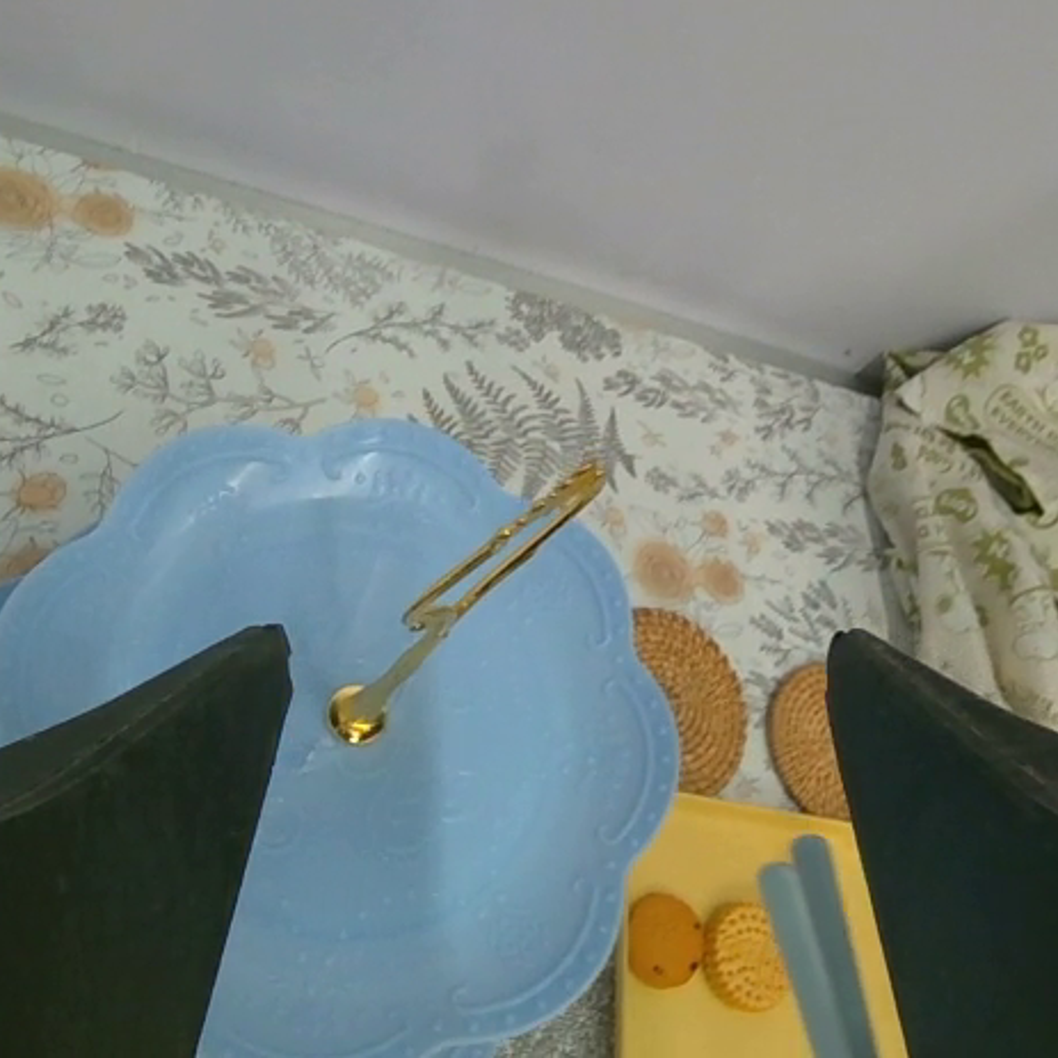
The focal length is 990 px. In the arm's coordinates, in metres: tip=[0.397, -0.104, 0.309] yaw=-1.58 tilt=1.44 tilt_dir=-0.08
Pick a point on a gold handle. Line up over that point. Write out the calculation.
Gold handle: at (357, 709)
Spot straight below the gripper: (364, 802)
Offset right in the picture ≈ -0.005 m
Offset up in the picture ≈ 0.020 m
Picture right, in the arm's axes = (cos(yaw), sin(yaw)) = (cos(-1.58), sin(-1.58)) = (-0.009, -1.000)
Picture up, in the arm's axes = (-sin(yaw), cos(yaw)) = (1.000, -0.009)
Move = offset right × picture right + offset up × picture up = -0.005 × (-0.009, -1.000) + 0.020 × (1.000, -0.009) = (0.020, 0.005) m
New position = tip + move = (0.397, -0.104) + (0.020, 0.005) = (0.417, -0.099) m
Length of the move = √(0.020² + 0.005²) = 0.021 m
Already lined up (within 0.02 m)? 0.021 ≥ 0.02, so no
